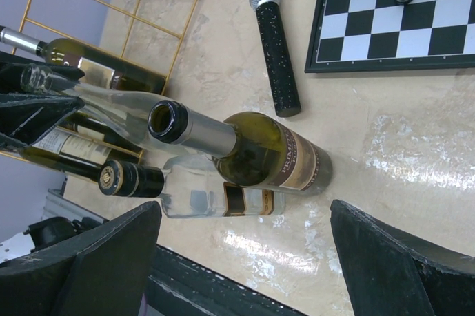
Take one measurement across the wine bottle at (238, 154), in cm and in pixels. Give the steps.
Actual size ≈ 6.6 cm
Edges: (234, 183), (245, 112)
Size in pixels = sqrt((245 - 234)^2 + (183 - 112)^2) = 72 px
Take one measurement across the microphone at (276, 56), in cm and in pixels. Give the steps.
Actual size ≈ 3.7 cm
Edges: (265, 59), (288, 54)
Size in pixels = sqrt((288 - 265)^2 + (59 - 54)^2) = 24 px
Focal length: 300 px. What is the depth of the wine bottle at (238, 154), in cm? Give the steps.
Depth = focal length * actual size / size in pixels = 300 * 6.6 / 72 = 27.5 cm
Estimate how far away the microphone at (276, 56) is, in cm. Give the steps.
Depth = focal length * actual size / size in pixels = 300 * 3.7 / 24 = 46.2 cm
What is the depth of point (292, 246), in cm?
44.2
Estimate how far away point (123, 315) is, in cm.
10.4
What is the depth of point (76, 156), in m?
0.550
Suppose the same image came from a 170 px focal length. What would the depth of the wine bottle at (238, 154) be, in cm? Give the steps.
Depth = focal length * actual size / size in pixels = 170 * 6.6 / 72 = 15.6 cm
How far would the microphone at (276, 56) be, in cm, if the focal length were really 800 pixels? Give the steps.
Depth = focal length * actual size / size in pixels = 800 * 3.7 / 24 = 123.3 cm
